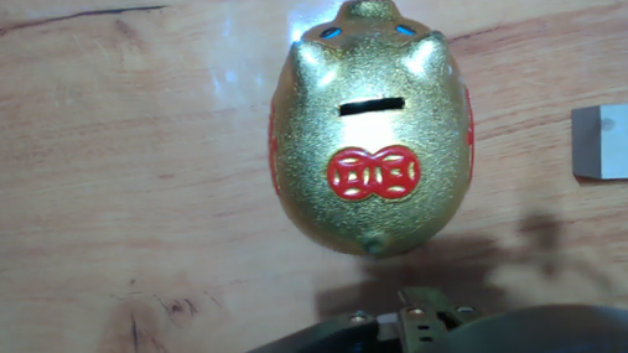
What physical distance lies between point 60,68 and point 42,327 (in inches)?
7.96

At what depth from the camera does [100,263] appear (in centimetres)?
44.1

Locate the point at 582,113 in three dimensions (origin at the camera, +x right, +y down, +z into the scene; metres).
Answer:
(0.190, -0.045, 0.393)

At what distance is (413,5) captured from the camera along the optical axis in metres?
0.414

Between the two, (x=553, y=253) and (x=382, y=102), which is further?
(x=553, y=253)

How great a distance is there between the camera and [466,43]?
0.414 m

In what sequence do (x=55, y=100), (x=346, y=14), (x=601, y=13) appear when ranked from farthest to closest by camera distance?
(x=55, y=100) > (x=601, y=13) > (x=346, y=14)

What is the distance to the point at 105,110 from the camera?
1.419ft

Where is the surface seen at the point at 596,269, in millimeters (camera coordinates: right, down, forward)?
(213, 70, 421)

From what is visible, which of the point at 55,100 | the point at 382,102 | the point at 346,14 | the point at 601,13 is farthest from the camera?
the point at 55,100

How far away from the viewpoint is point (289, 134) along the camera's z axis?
0.322 m

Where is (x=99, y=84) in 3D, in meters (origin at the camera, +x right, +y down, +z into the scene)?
(-0.163, -0.070, 0.431)

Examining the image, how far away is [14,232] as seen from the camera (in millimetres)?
443

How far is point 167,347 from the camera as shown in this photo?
44.3 cm

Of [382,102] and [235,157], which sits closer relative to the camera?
[382,102]

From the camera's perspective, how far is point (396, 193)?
1.001ft

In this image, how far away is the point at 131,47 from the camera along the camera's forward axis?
428 mm

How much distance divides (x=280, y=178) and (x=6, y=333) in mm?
279

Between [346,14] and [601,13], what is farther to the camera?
[601,13]

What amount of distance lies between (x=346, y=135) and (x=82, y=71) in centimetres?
23.9

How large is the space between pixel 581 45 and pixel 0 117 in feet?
1.448

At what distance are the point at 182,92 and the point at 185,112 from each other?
0.015 metres

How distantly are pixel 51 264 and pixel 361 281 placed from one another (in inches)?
9.51
